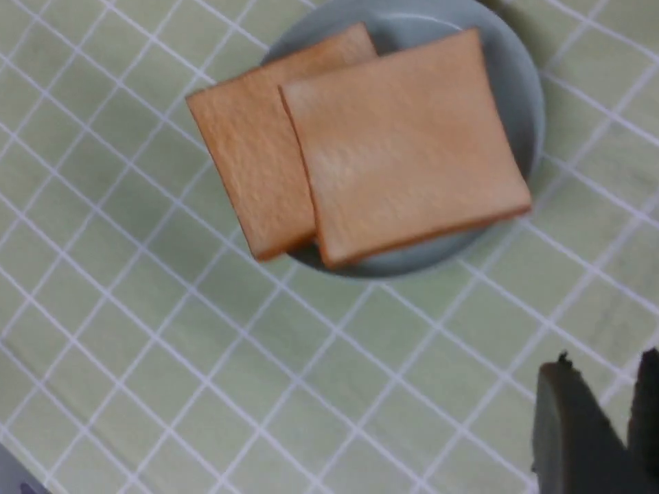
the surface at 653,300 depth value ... 13.0in
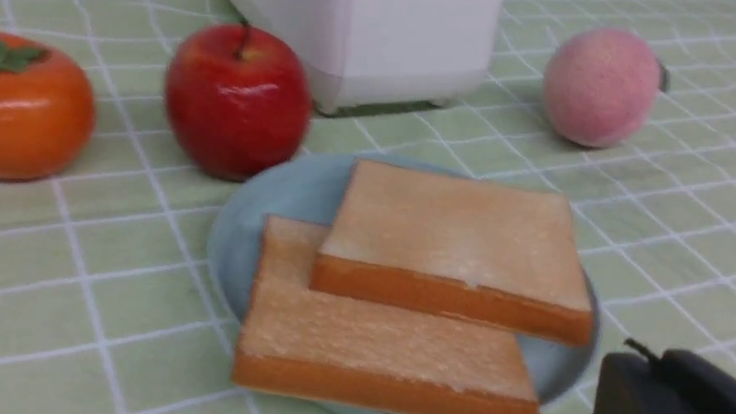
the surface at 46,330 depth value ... 11.3in
